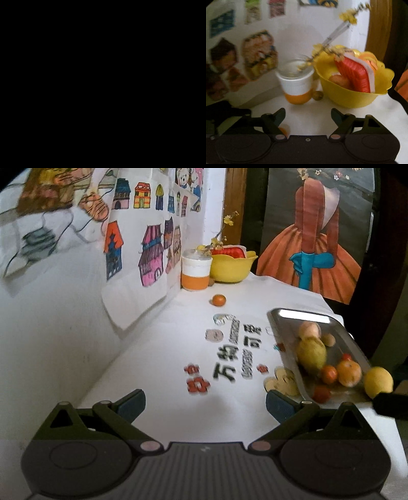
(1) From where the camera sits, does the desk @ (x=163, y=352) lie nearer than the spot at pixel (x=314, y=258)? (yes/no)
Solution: yes
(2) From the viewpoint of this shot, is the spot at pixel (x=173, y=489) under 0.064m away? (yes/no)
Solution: yes
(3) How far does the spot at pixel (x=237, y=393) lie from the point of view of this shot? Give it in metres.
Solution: 0.239
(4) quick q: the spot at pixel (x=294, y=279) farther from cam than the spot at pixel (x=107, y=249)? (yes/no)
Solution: yes
